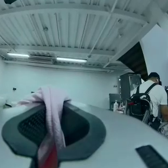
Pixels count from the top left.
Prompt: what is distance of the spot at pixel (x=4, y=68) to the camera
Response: 127.0 in

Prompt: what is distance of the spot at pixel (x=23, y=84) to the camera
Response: 139.4 in

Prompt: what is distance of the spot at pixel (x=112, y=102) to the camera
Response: 167.1 in

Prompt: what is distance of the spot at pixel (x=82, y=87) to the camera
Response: 165.8 in

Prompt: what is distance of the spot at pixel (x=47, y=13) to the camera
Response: 48.3 in

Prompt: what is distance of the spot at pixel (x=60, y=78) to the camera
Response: 158.8 in

